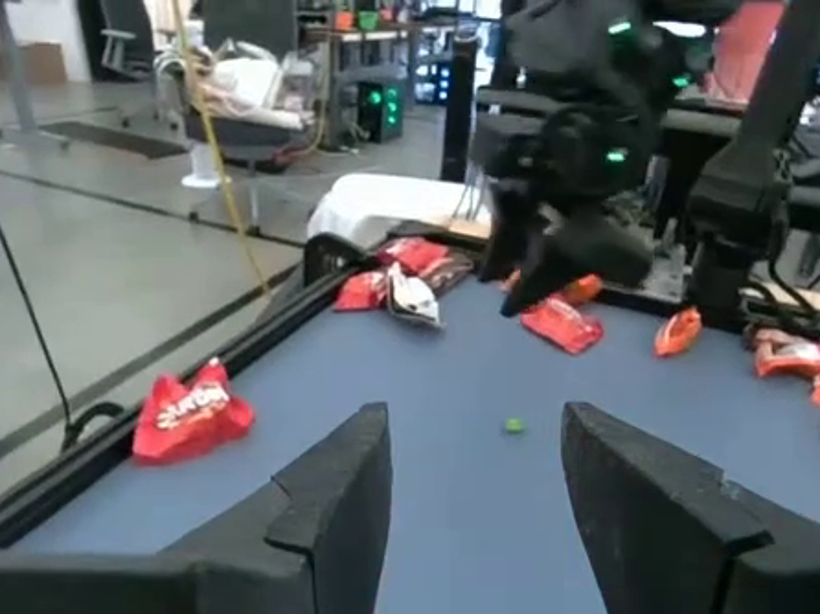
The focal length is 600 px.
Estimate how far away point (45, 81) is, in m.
5.395
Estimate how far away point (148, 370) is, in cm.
198.9
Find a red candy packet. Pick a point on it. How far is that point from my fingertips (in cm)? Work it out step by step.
Where the fingertips would meet: pixel (477, 440), depth ≈ 11.0 cm
Red candy packet: pixel (199, 416), depth ≈ 39.5 cm
Ahead = object depth - fingertip depth = 39.5 - 11.0 = 28.5 cm
Right of the fingertips ≈ -15.8 cm
Down from the fingertips ≈ 3.4 cm
Total distance = √(ahead² + right² + down²) = √(28.5² + (-15.8)² + 3.4²) = 32.8 cm
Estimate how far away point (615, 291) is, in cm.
64.5
